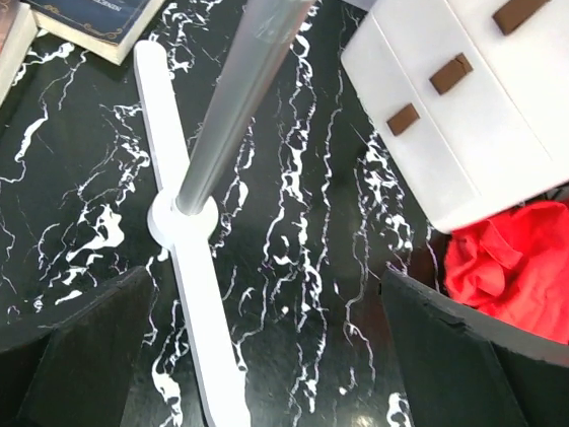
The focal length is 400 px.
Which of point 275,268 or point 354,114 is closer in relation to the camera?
point 275,268

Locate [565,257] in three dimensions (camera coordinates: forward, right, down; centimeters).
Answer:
(41.8, 29.4, 4.6)

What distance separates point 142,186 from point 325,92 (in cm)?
25.1

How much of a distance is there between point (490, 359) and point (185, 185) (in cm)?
24.3

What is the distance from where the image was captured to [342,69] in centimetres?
51.2

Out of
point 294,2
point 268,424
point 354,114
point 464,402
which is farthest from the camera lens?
point 354,114

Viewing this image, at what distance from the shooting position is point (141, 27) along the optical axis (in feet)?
1.367

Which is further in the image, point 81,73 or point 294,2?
point 81,73

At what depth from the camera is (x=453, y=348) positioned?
0.094 meters

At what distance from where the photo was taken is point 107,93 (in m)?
0.386

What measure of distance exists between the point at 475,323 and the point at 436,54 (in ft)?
1.195

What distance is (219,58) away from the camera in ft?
1.479

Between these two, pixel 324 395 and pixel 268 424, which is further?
pixel 324 395

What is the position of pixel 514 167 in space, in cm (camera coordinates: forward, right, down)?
(36.3, 20.9, -4.1)

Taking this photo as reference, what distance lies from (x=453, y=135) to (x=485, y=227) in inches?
4.24

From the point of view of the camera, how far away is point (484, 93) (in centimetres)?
36.5

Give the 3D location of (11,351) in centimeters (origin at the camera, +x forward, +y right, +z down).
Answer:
(6.7, -4.8, 2.4)

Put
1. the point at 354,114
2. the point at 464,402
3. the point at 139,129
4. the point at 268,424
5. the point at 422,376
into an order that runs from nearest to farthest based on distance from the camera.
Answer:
the point at 464,402 < the point at 422,376 < the point at 268,424 < the point at 139,129 < the point at 354,114

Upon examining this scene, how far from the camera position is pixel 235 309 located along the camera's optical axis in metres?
0.352

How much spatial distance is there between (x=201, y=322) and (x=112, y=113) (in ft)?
0.722

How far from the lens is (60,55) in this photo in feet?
1.258

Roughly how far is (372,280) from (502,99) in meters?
0.206

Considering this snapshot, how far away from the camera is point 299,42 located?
50.5 cm
